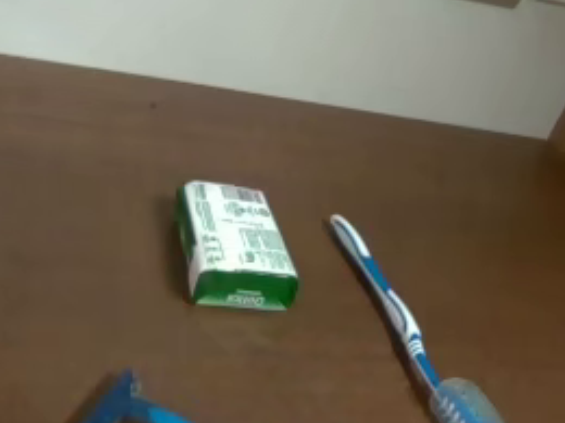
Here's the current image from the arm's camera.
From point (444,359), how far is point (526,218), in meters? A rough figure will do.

0.24

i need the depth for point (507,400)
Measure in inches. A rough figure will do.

16

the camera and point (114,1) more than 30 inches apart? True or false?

false

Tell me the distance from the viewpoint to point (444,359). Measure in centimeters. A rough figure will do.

42

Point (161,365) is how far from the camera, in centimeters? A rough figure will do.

34

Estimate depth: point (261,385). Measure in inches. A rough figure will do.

14

